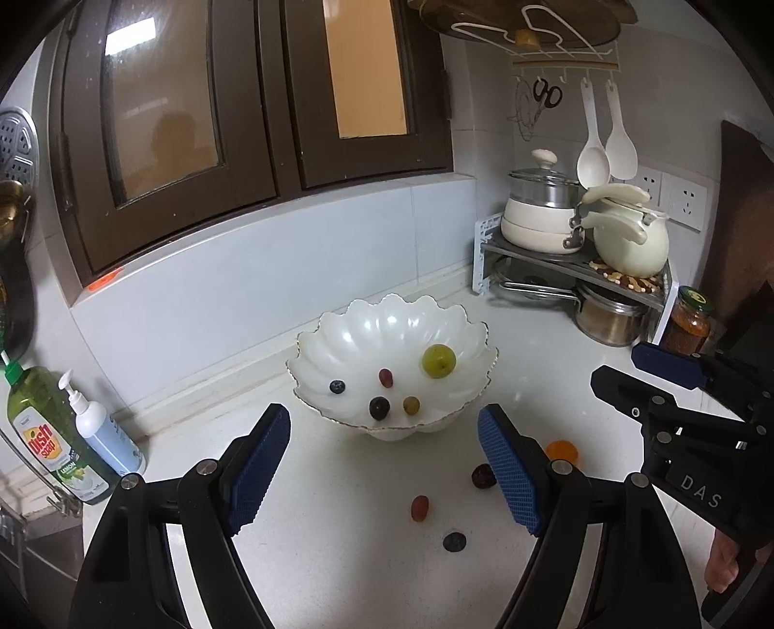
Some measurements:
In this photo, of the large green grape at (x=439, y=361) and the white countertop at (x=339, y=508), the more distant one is the large green grape.
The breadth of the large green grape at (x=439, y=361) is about 1.9 in.
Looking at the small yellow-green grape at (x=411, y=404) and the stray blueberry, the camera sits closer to the stray blueberry.
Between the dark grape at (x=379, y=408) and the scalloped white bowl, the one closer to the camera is the dark grape.
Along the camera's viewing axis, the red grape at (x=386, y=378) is 16.5 in out.
